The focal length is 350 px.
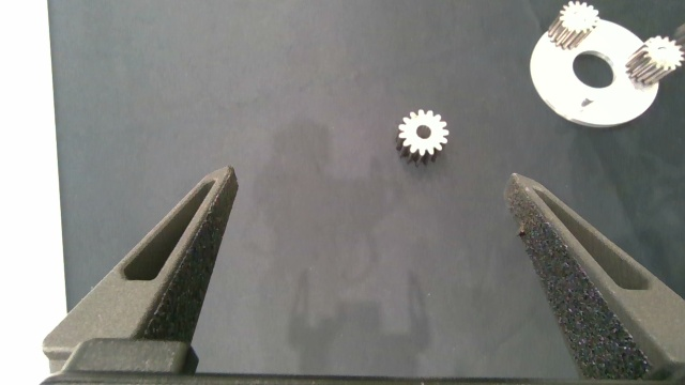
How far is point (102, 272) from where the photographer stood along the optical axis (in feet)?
1.15

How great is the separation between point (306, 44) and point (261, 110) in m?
0.10

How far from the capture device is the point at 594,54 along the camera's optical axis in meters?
0.41

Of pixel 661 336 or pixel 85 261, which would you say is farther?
pixel 85 261

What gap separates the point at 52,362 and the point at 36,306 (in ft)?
1.26

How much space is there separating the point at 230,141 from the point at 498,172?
0.30 meters

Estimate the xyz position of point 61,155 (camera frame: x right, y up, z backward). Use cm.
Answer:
(-31.6, 4.1, -38.7)

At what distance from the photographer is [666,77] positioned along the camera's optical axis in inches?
15.72

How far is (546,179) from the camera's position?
1.220ft

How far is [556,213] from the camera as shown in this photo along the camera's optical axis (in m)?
0.10

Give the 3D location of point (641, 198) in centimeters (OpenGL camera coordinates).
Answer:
(31.7, -0.7, -36.5)

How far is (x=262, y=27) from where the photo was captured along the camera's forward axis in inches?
16.87

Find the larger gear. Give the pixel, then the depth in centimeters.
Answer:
(424,133), 36.7 centimeters

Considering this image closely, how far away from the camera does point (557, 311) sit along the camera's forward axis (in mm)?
95

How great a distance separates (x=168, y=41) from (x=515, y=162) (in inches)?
17.08

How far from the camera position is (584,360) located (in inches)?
3.26

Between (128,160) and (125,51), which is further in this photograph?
(125,51)

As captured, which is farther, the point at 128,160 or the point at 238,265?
the point at 128,160
